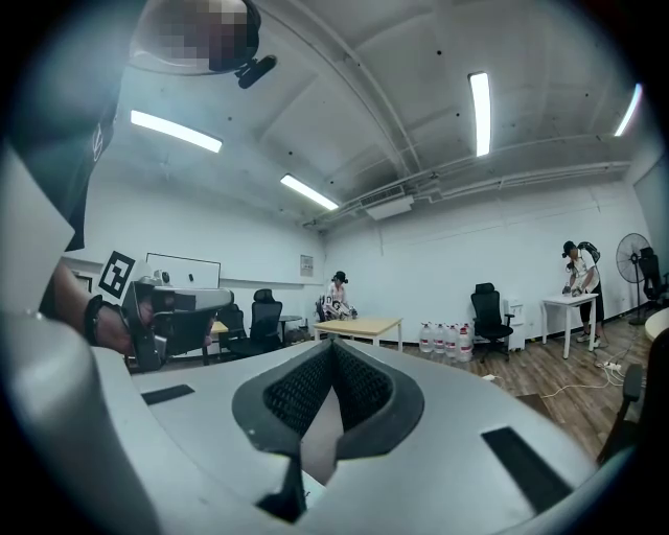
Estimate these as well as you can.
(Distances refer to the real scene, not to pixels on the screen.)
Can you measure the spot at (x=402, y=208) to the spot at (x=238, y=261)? 3.6 meters
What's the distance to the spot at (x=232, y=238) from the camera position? 2.9 meters
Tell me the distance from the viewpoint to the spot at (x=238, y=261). 3.0 meters
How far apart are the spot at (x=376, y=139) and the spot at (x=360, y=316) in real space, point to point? 3.7 meters
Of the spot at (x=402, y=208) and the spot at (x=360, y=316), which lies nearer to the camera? the spot at (x=402, y=208)
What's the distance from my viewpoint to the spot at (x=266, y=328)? 2.1 meters
